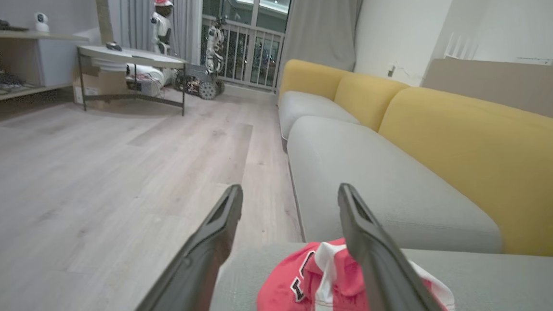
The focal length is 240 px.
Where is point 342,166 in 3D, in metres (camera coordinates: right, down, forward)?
(0.239, 0.042, 0.866)

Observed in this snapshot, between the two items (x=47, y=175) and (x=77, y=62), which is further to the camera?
(x=77, y=62)

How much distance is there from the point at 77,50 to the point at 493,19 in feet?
9.658

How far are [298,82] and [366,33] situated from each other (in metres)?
1.128

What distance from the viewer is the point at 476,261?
49.1 centimetres

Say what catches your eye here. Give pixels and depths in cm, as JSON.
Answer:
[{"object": "round-topped table", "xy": [129, 54], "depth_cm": 191.8}, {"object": "grey-green upholstered seat cushion", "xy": [510, 287], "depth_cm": 42.4}]

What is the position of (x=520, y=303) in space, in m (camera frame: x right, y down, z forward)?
(0.431, 0.261, 0.390)

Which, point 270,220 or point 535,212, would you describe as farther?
point 270,220

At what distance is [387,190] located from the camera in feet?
2.410

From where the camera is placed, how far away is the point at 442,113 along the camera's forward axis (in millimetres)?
1083

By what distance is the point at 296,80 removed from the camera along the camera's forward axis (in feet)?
9.102

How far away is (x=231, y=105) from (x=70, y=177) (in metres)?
2.061

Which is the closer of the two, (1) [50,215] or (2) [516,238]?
(2) [516,238]

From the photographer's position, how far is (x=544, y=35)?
1.201 metres

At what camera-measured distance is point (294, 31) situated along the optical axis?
10.937 ft

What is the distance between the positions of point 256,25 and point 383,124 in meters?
2.863

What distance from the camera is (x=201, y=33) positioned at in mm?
3430

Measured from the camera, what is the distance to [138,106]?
7.562 ft
